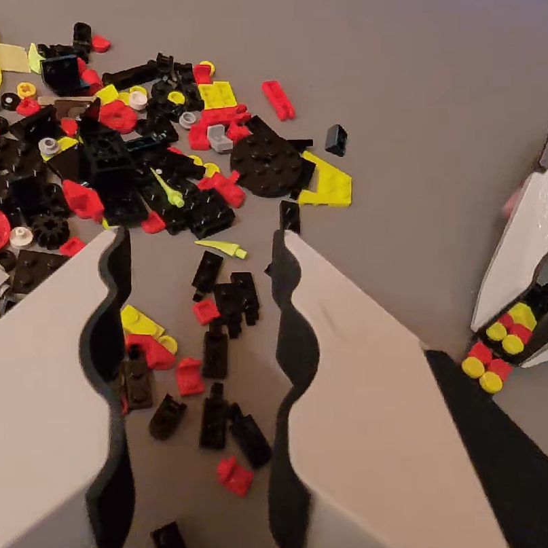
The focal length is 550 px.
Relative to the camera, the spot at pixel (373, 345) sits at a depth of 9.8 cm.
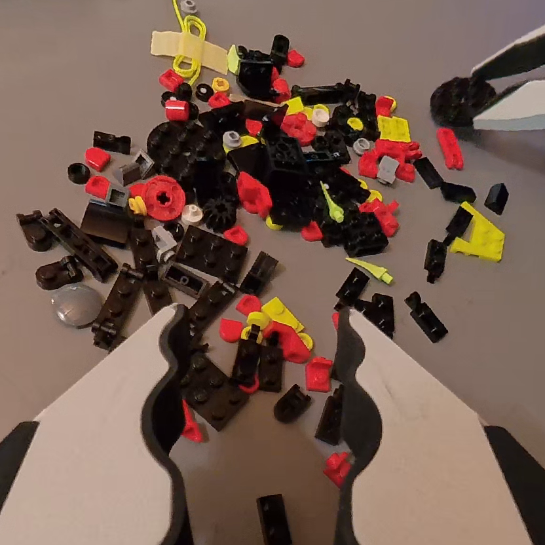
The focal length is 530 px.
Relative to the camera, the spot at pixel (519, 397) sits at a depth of 21.4 cm.
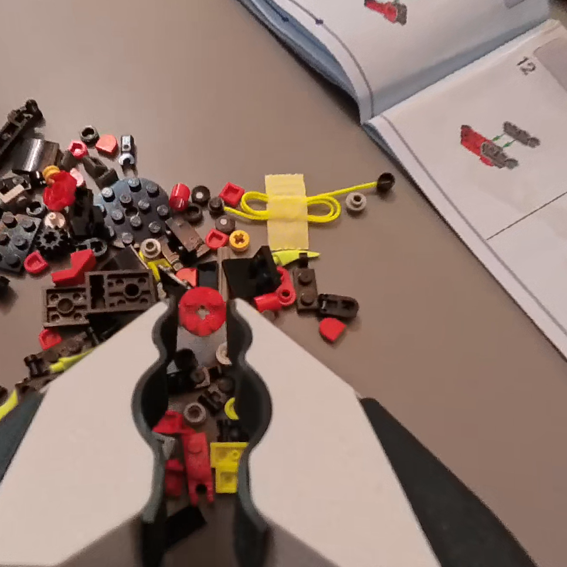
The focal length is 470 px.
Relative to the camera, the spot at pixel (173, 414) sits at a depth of 15.3 cm.
